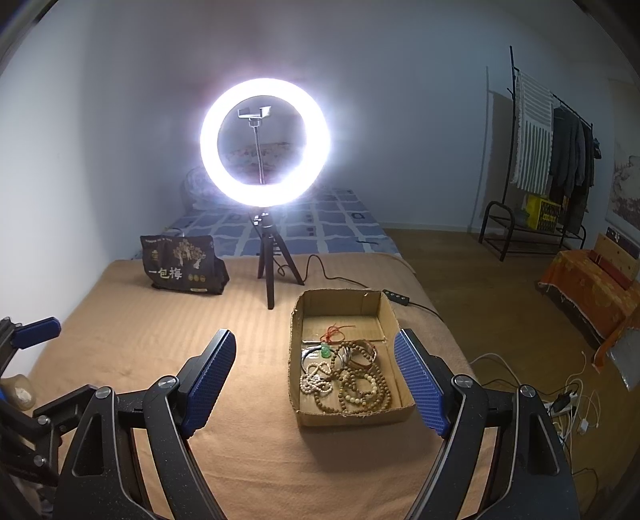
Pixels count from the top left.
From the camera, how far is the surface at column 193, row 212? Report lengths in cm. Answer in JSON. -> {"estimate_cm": 120.4}
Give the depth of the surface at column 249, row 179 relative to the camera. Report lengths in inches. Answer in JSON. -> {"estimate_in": 18.1}
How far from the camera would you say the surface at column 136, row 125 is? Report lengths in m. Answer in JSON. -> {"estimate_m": 0.673}
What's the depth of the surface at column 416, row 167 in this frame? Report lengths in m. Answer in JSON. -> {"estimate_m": 1.644}
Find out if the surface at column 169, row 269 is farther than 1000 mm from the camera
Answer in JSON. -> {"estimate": false}
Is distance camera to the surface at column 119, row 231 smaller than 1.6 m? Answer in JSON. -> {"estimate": true}
